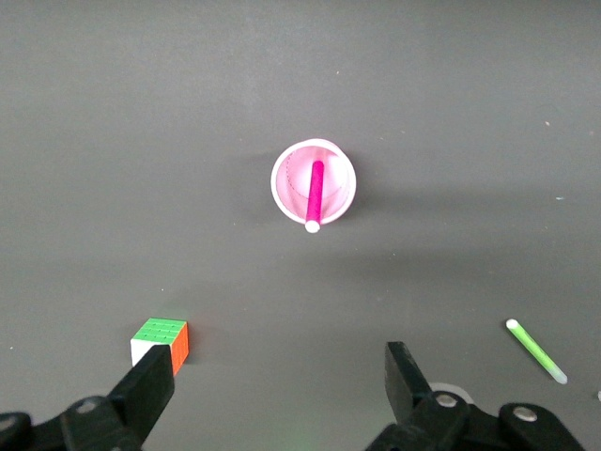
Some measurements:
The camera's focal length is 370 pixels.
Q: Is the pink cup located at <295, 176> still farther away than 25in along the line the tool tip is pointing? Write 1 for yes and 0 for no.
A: 0
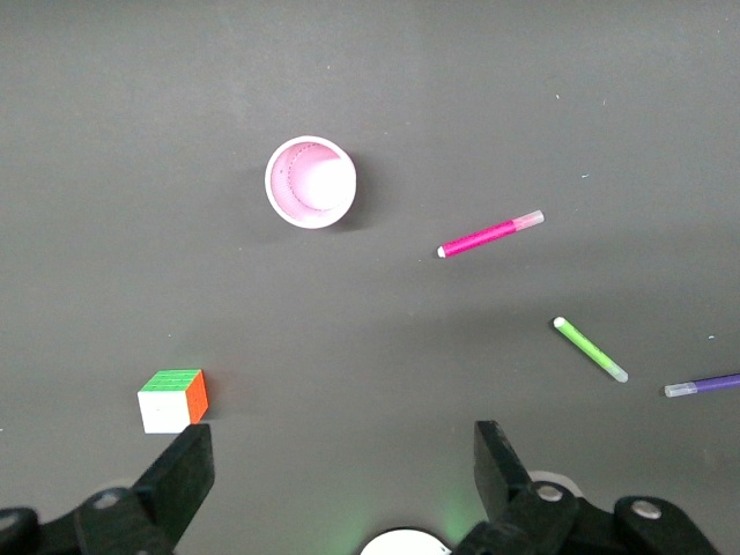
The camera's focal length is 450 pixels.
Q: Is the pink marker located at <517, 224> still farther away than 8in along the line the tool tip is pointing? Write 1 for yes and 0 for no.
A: 1
